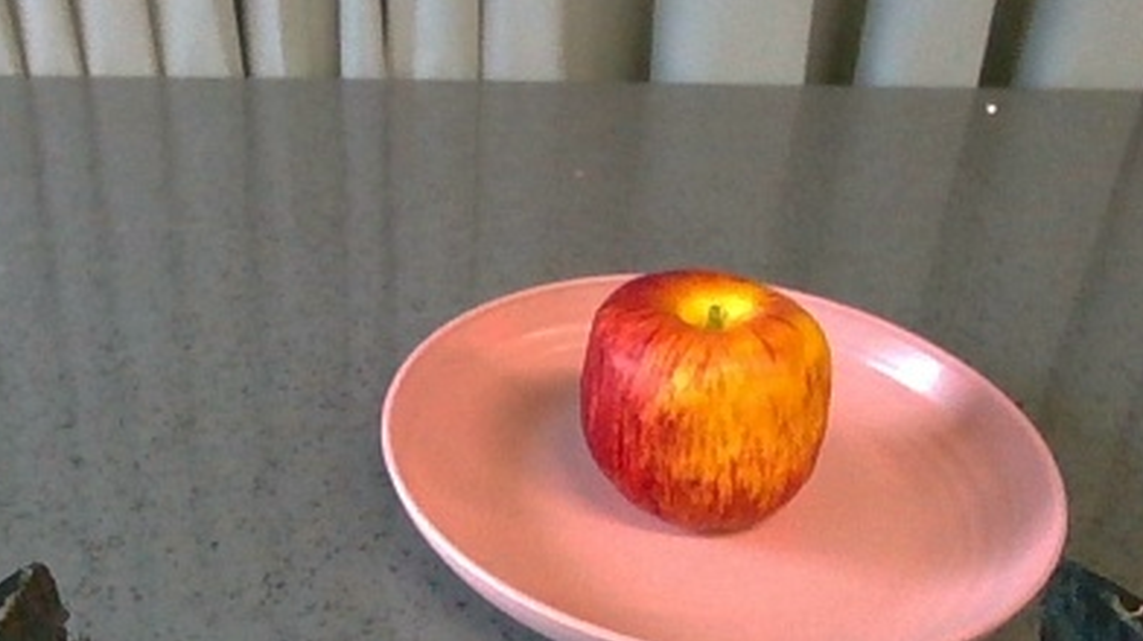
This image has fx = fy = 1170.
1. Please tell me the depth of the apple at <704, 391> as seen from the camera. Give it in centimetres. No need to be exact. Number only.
31
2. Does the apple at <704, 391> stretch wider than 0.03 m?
yes
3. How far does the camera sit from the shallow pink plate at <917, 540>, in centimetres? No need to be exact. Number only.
33
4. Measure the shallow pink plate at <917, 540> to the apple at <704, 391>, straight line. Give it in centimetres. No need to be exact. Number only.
9
